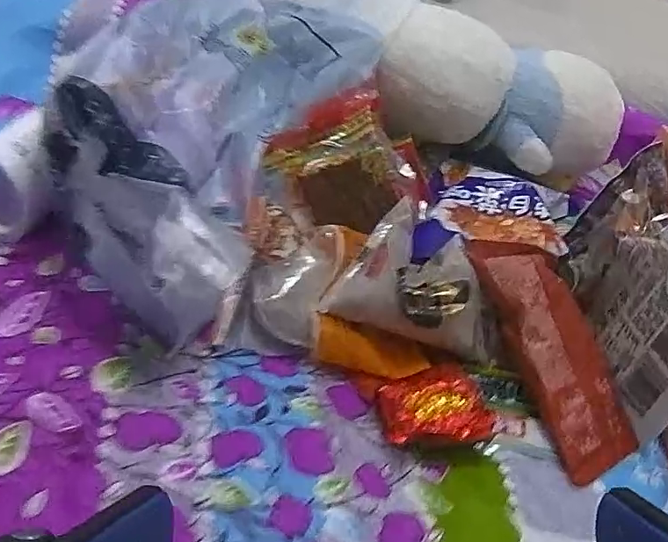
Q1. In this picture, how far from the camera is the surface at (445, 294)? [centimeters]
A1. 33.3 cm

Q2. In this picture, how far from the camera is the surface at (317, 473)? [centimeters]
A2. 27.2 cm

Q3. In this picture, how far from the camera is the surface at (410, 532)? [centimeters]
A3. 25.9 cm

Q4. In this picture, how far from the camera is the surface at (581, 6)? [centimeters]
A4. 81.3 cm

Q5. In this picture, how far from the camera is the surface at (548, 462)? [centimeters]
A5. 31.1 cm

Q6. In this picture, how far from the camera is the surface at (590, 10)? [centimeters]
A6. 81.2 cm

